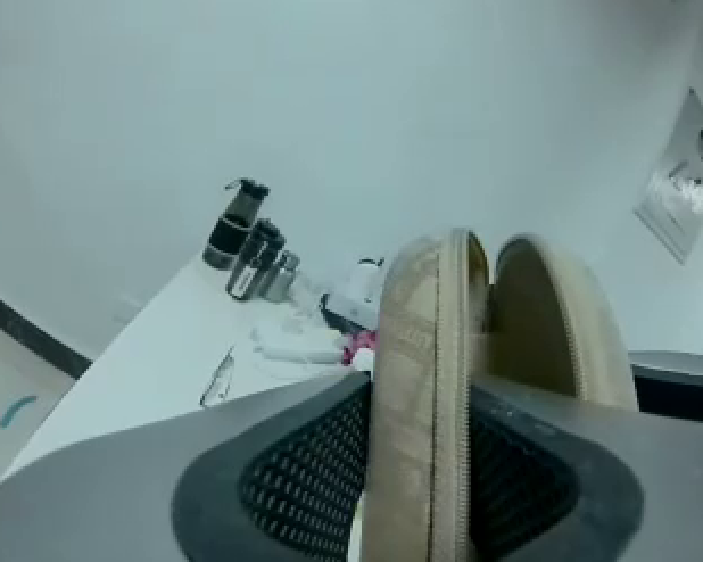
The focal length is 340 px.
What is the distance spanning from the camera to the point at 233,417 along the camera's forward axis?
0.09 meters

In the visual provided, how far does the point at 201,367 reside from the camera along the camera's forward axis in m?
0.59

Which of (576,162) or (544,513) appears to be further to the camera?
(576,162)

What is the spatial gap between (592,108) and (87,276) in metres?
1.92

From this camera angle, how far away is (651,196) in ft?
3.12

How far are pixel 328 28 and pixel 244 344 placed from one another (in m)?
0.88

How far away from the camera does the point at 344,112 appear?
3.096 feet

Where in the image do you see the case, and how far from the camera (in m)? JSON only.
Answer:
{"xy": [428, 472], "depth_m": 0.095}

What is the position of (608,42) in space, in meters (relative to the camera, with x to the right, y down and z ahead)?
(0.991, -0.893, 0.898)

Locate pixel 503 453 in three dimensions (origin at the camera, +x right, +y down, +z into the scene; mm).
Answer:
(38, 47, 84)

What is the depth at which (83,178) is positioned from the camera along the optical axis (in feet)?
3.09

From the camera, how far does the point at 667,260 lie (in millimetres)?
1066

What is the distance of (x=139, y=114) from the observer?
889 millimetres

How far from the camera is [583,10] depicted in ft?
2.78

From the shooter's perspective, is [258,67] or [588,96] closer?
[258,67]

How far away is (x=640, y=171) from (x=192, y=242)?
5.053 feet

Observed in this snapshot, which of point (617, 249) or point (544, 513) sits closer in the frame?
point (544, 513)

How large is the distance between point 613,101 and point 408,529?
1.54 meters
